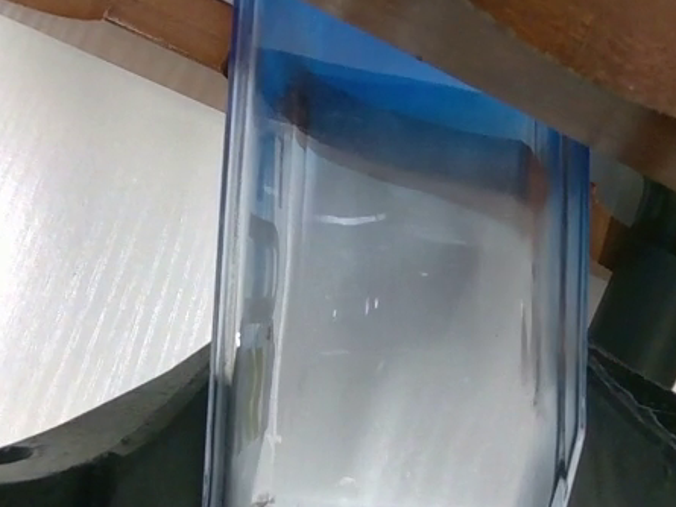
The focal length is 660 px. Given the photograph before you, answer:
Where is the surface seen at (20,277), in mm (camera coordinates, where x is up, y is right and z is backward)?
(-6, -82, -181)

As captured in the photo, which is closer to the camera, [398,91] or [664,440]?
[664,440]

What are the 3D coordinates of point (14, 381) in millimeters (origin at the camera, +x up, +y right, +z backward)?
(-34, -85, -182)

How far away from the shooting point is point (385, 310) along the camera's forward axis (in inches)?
3.72

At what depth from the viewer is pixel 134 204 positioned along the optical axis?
0.185 meters

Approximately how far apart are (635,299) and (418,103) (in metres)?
0.106

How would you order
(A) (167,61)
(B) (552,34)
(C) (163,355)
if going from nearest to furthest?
(B) (552,34), (A) (167,61), (C) (163,355)

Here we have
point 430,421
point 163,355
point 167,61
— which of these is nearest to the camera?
point 430,421

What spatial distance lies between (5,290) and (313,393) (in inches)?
4.71

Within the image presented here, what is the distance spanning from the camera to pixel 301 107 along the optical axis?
100 mm

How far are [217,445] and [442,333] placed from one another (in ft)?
0.121

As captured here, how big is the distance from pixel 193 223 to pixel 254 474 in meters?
0.104

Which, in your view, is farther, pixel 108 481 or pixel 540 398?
pixel 540 398

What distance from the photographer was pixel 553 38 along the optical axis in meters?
0.065

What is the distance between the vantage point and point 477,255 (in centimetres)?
9.6

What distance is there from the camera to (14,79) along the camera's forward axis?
0.177 metres

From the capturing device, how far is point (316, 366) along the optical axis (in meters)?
0.095

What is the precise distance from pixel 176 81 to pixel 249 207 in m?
0.085

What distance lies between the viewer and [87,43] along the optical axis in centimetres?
17.1

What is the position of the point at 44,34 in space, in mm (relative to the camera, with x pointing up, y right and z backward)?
(57, -75, -178)

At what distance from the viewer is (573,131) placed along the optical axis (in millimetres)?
80

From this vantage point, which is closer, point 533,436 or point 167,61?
point 533,436

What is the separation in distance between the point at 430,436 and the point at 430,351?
12 millimetres
